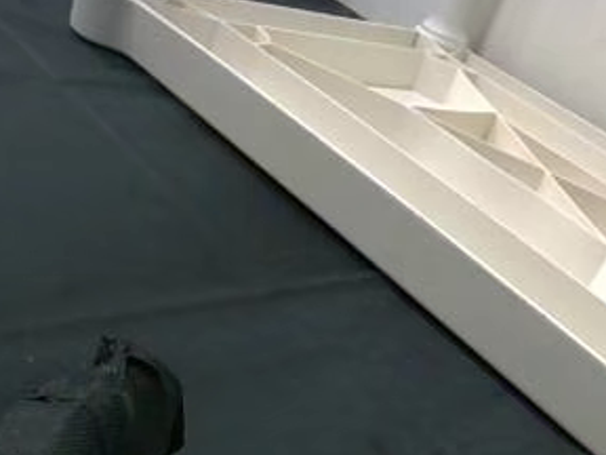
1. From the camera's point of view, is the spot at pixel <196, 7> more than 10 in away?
yep
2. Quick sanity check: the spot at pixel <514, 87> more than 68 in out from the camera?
nope
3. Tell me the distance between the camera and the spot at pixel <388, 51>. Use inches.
27.1 in
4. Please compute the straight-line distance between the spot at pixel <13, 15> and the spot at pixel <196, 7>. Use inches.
4.6 in
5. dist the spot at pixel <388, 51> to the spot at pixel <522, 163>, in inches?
7.4 in
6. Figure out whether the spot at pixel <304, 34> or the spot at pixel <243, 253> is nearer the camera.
the spot at pixel <243, 253>
